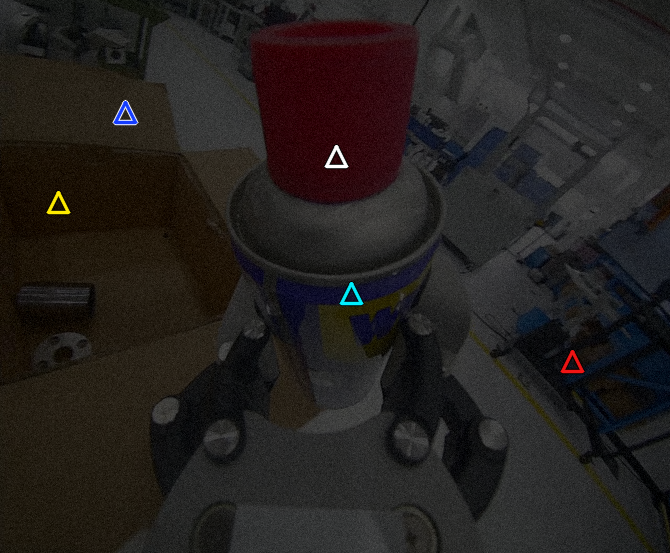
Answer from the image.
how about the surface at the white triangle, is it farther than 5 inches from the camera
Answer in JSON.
{"answer": false}
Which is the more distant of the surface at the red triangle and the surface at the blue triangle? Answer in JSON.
{"answer": "surface at the red triangle"}
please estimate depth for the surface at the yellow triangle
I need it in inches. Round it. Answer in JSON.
{"answer_in": 14}
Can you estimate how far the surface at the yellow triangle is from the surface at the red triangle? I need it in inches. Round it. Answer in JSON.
{"answer_in": 137}
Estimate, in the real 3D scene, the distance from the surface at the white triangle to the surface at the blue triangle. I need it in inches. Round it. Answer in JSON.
{"answer_in": 18}
